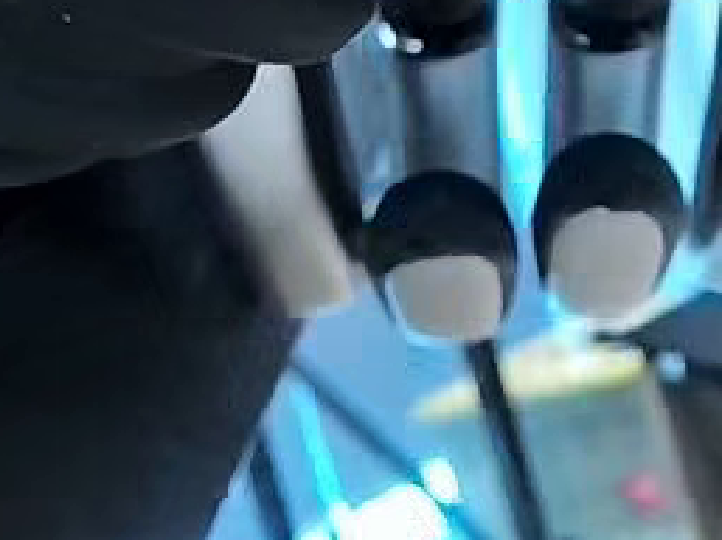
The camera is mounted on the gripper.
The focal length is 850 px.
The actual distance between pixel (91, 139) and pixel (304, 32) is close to 0.020 m.
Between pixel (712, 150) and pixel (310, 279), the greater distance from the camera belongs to pixel (310, 279).
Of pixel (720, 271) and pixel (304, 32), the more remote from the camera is pixel (720, 271).
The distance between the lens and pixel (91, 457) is 0.116 m.
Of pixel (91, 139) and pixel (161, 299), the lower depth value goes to pixel (91, 139).
